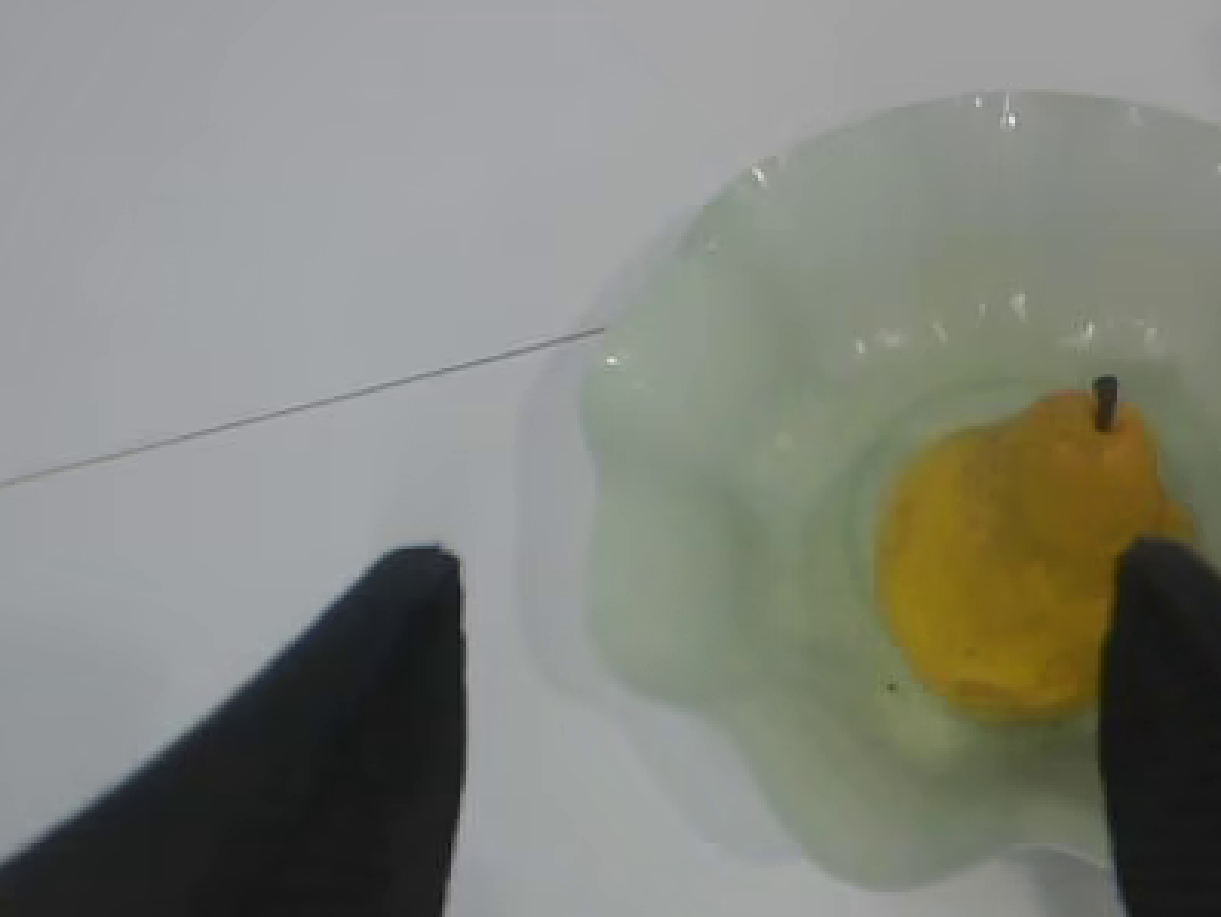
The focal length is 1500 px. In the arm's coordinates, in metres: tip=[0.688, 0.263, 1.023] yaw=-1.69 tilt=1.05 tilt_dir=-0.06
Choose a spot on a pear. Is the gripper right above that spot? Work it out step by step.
Pear: at (1013, 550)
Spot straight below the gripper: below the picture
Error right in the picture ≈ 0.034 m
Error up in the picture ≈ 0.105 m
Picture right, in the arm's axes = (cos(yaw), sin(yaw)) = (cos(-1.69), sin(-1.69)) = (-0.119, -0.993)
Picture up, in the arm's axes = (-sin(yaw), cos(yaw)) = (0.993, -0.119)
Move = error right * picture right + error up * picture up = 0.034 * (-0.119, -0.993) + 0.105 * (0.993, -0.119) = (0.100, -0.046) m
Goal = tip + move = (0.688, 0.263) + (0.100, -0.046) = (0.788, 0.217) m
Distance to move = sqrt(0.100^2 + (-0.046)^2) = 0.110 m
Lined up (within 0.02 m)? 0.110 >= 0.02, so no
